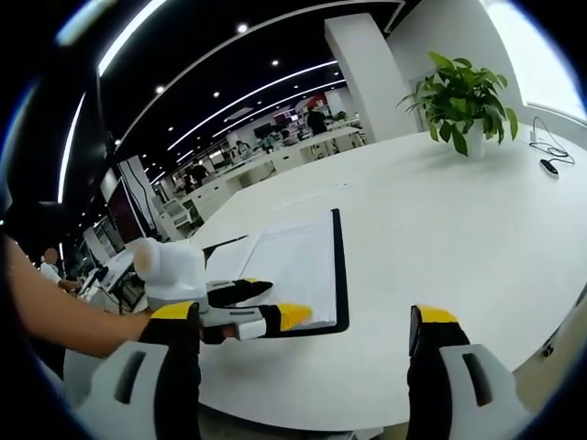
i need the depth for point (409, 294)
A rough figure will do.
Around 20 centimeters

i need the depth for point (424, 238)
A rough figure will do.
Around 26 centimeters

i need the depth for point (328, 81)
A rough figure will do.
Around 514 centimeters

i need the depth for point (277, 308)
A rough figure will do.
Around 19 centimeters

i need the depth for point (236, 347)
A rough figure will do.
Around 22 centimeters

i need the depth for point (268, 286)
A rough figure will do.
Around 29 centimeters

